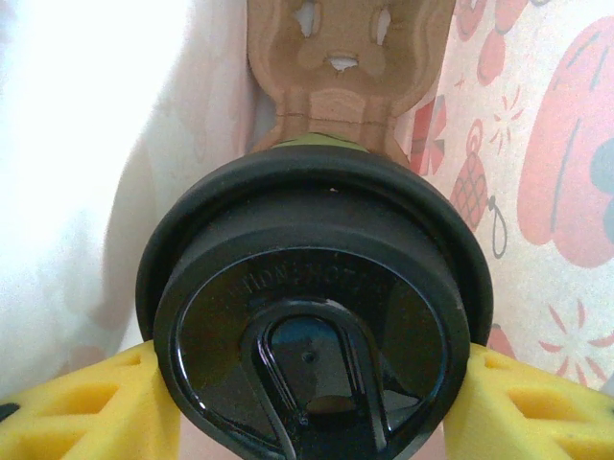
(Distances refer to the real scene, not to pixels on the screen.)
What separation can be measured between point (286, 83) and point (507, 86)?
0.385 ft

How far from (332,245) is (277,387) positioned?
3.9 cm

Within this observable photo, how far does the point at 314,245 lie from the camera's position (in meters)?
0.070

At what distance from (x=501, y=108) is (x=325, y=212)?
0.329ft

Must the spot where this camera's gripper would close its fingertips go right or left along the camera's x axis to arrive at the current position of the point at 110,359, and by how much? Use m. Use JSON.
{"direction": "left", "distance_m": 0.044}

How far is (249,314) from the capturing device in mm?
78

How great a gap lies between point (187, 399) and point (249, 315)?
2.8 centimetres

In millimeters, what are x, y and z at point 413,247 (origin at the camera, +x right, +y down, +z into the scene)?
(21, 4, 73)

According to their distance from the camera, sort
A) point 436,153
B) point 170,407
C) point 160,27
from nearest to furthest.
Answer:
point 170,407, point 160,27, point 436,153

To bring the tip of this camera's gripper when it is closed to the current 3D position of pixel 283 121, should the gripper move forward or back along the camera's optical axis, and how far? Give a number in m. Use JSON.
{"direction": "forward", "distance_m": 0.122}

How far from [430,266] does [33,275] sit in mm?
74

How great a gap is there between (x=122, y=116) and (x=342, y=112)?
14.3 centimetres

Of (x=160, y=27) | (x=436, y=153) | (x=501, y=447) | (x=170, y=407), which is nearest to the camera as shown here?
(x=501, y=447)

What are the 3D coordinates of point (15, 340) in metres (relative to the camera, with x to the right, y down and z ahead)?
(-0.051, 0.020, 0.065)

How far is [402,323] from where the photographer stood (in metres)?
0.077

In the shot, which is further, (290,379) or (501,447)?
(290,379)

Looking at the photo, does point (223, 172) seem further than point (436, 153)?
No

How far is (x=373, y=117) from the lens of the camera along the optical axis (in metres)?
0.213

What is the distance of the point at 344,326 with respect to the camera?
7.7 centimetres

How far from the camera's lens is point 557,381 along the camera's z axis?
0.071 meters

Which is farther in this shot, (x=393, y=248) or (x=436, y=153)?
(x=436, y=153)

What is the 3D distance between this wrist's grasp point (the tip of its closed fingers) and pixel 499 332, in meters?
0.065

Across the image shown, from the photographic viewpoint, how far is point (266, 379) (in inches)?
3.32

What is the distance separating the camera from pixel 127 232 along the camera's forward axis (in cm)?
9.8

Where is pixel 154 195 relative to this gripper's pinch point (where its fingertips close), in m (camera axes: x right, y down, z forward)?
(-0.047, -0.044, 0.020)

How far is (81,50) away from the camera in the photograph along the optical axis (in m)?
0.074

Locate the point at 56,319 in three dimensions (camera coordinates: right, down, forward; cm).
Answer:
(-5.1, 1.8, 7.5)
